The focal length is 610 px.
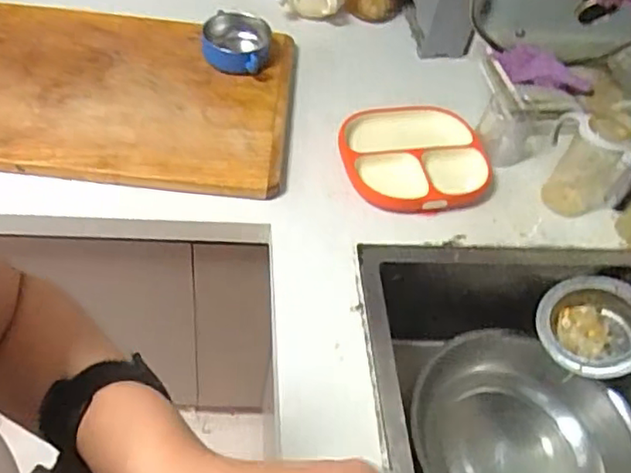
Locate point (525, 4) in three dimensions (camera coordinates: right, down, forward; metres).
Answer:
(0.328, -0.366, 0.970)

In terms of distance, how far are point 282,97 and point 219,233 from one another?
9.86 inches

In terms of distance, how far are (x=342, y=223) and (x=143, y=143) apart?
0.964ft

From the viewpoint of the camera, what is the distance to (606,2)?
2.696 feet

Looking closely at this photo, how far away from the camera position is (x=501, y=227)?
2.744 ft

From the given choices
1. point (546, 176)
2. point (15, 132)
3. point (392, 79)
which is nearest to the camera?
point (15, 132)

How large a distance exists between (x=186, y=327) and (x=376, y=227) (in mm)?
289

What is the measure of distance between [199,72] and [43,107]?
0.247m

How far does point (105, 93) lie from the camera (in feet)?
2.851

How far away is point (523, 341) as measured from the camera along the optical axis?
866 millimetres

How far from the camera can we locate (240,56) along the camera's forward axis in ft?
3.005

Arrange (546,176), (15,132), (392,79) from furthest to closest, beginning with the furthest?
(392,79)
(546,176)
(15,132)

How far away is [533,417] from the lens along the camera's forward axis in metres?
0.864

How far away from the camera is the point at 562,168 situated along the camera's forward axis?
2.861ft

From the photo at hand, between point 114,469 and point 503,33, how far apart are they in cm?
96.2

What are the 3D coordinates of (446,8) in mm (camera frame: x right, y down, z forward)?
(223, -393, 1047)

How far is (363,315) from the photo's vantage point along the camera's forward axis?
2.372 ft

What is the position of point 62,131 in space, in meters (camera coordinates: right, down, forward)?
(-0.353, -0.146, 0.817)

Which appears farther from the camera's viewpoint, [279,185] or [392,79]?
[392,79]

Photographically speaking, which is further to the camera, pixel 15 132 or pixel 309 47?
pixel 309 47

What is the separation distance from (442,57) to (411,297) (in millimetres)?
460

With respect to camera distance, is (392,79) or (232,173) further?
(392,79)

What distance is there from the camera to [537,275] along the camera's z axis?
831mm
